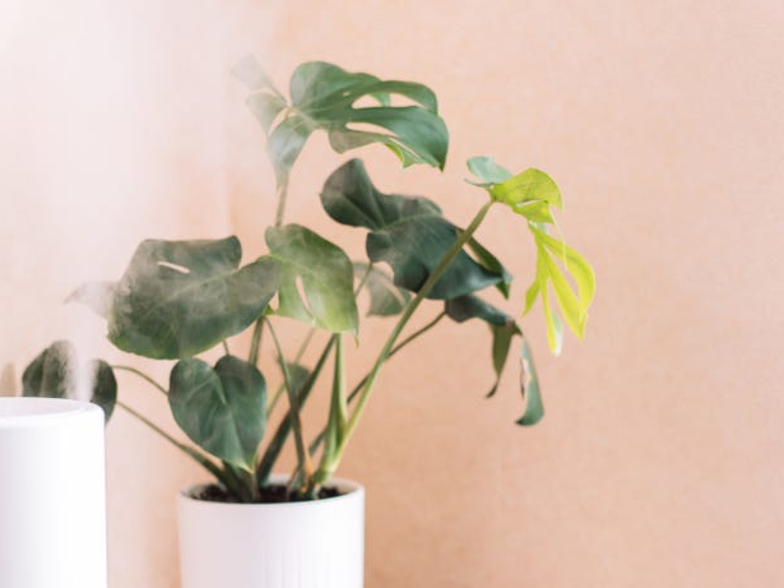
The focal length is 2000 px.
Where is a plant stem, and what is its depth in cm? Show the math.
Location: (408, 315)
Opposite edges: (337, 461), (490, 200)
Span in pixels = sqrt((490 - 337)**2 + (461 - 200)**2) = 303 px
Actual span ~ 22.9 cm
Depth = focal length * actual span / span in pixels = 2000 * 22.9 / 303 = 151.2 cm
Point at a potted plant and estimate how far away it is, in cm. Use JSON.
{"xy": [324, 288], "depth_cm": 146.0}
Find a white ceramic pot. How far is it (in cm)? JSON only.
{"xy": [273, 577], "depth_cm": 153.0}
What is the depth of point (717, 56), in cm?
160.6
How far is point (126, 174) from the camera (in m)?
1.690
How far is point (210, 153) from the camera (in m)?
1.801
